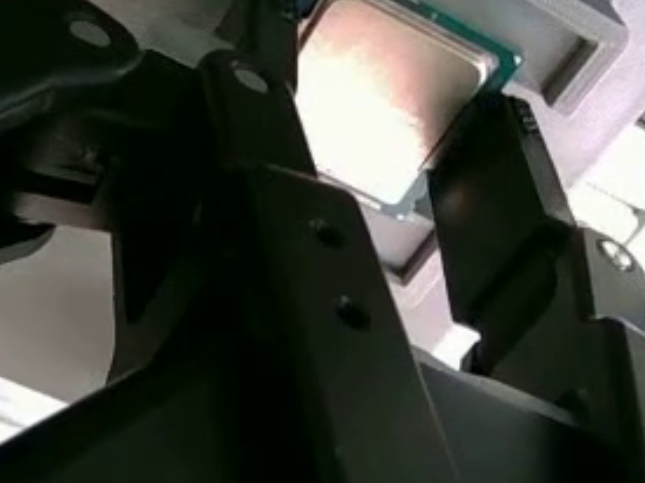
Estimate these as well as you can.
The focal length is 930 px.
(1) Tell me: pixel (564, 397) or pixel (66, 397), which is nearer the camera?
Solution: pixel (564, 397)
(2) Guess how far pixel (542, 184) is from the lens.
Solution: about 0.132 metres
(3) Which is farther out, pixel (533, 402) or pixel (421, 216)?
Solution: pixel (421, 216)
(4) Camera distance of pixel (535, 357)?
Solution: about 0.113 metres
